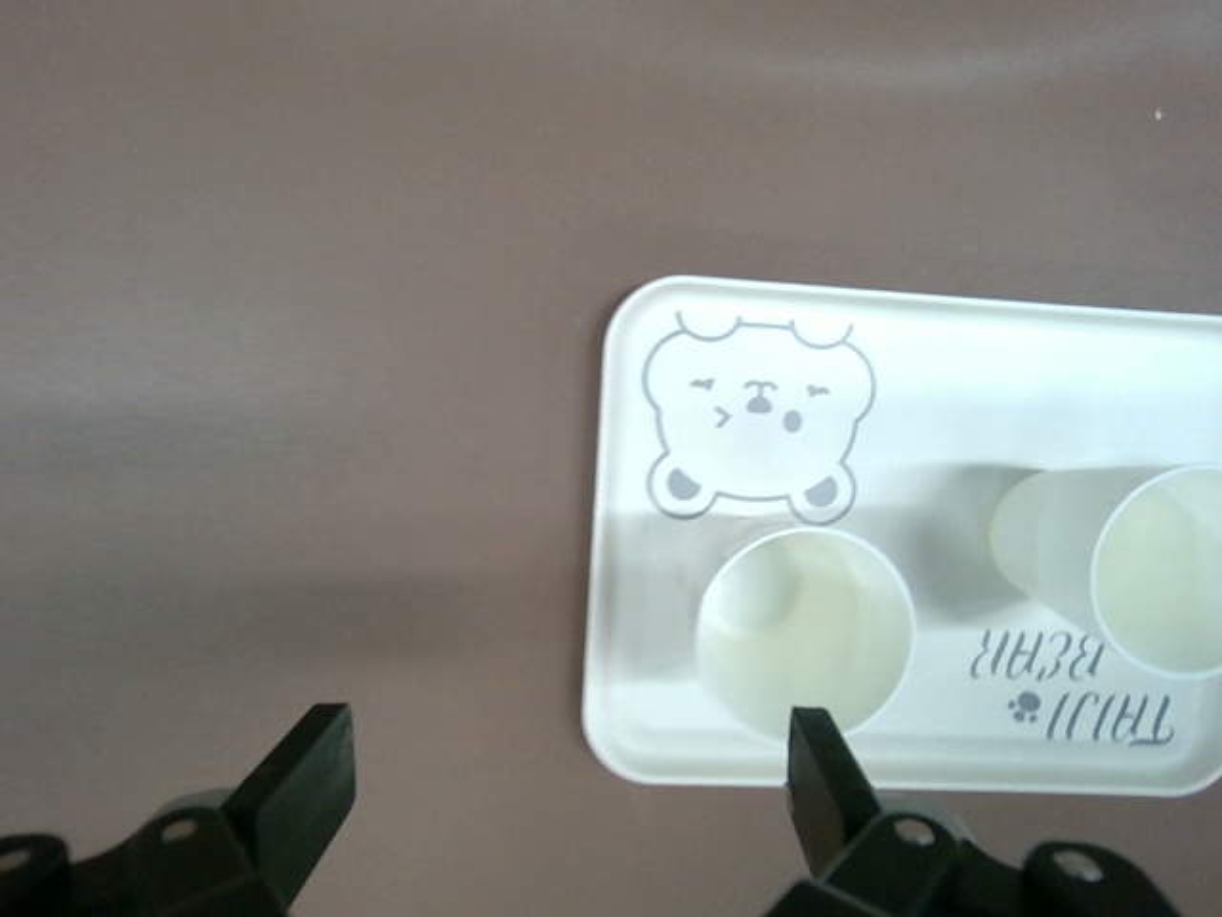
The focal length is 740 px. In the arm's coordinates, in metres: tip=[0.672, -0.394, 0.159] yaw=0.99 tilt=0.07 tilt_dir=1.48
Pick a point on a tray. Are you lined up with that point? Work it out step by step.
Tray: pixel (631, 574)
Going straight down, the gripper lands at: (570, 588)
Gap right in the picture ≈ 0.027 m
Gap up in the picture ≈ 0.007 m
Picture right, in the arm's axes = (cos(yaw), sin(yaw)) = (cos(0.99), sin(0.99)) = (0.549, 0.836)
Picture up, in the arm's axes = (-sin(yaw), cos(yaw)) = (-0.836, 0.549)
Move = gap right · picture right + gap up · picture up = 0.027 · (0.549, 0.836) + 0.007 · (-0.836, 0.549) = (0.009, 0.026) m
Goal = tip + move = (0.672, -0.394) + (0.009, 0.026) = (0.681, -0.368) m
Distance to move = √(0.009² + 0.026²) = 0.028 m
Lined up (within 0.02 m)? 0.028 ≥ 0.02, so no
